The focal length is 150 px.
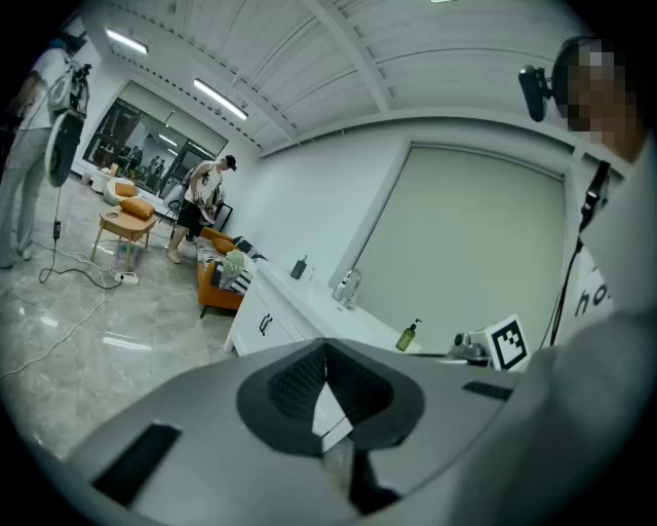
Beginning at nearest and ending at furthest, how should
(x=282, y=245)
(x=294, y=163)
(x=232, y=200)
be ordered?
(x=282, y=245)
(x=294, y=163)
(x=232, y=200)

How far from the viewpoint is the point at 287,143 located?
2.826 metres

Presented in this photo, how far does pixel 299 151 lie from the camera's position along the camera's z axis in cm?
264.0

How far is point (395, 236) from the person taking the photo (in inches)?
52.55

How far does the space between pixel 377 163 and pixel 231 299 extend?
6.805 feet

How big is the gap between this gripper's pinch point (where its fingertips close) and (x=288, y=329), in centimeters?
75.0

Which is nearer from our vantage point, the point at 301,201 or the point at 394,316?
the point at 394,316

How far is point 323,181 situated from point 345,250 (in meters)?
1.069

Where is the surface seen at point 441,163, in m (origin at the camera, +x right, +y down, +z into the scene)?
(1.161, -1.015, 1.231)

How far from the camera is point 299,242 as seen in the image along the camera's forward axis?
5.677ft

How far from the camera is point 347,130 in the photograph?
6.597 feet

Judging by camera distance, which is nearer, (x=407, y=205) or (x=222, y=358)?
(x=222, y=358)

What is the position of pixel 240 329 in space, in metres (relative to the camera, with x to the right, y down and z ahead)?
(-0.660, 0.502, 1.011)

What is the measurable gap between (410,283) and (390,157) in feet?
4.228

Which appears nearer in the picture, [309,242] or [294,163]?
[309,242]

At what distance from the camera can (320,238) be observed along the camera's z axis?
1563 millimetres

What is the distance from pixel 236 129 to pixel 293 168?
2697 mm

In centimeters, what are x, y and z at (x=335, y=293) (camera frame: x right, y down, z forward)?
(4.4, 23.8, 115.9)

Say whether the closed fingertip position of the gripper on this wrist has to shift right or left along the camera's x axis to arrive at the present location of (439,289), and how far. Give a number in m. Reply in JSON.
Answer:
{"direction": "right", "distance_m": 0.816}

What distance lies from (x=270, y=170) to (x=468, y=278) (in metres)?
3.920

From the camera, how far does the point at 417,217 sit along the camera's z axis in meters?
1.263

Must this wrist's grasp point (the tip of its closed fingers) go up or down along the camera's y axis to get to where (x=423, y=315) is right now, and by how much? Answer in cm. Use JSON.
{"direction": "down", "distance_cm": 35.0}

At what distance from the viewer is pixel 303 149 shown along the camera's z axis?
257.5cm

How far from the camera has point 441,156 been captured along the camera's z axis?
4.093 feet

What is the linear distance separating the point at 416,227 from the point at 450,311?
74.4cm

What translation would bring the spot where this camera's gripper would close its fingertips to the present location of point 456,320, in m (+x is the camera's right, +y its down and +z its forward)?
(0.885, 0.356, 0.764)

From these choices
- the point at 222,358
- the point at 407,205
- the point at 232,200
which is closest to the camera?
the point at 222,358
